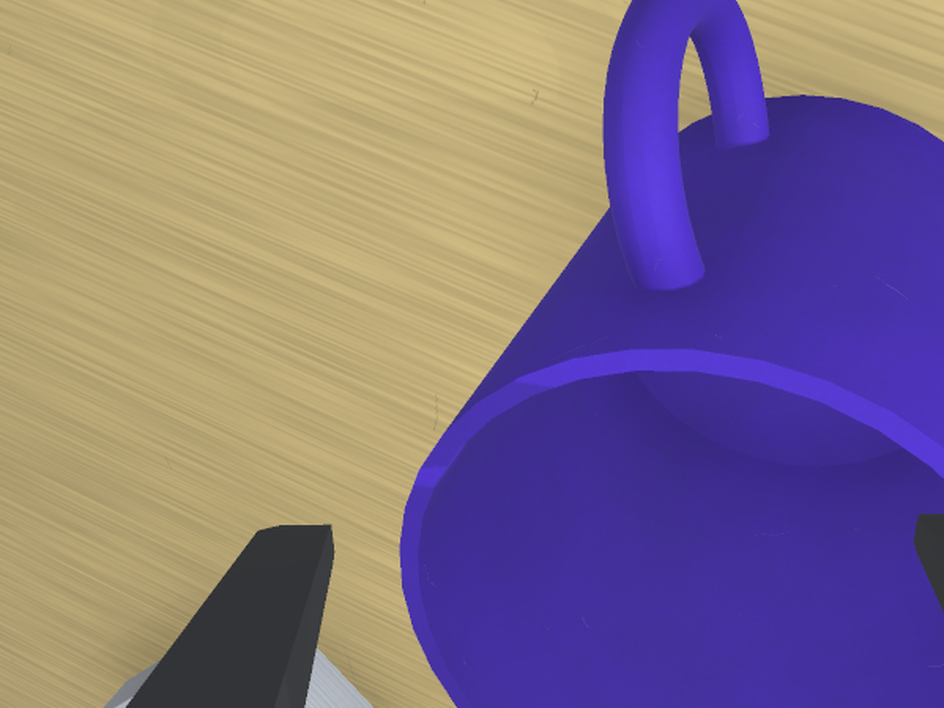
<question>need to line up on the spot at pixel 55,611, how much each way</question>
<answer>180 mm to the left, 201 mm down</answer>
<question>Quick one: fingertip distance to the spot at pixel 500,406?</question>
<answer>35 mm</answer>
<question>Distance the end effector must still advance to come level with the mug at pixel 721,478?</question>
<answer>120 mm</answer>
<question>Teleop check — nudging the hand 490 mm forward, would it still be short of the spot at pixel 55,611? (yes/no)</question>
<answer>no</answer>
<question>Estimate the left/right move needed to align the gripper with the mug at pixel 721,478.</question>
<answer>37 mm to the right</answer>
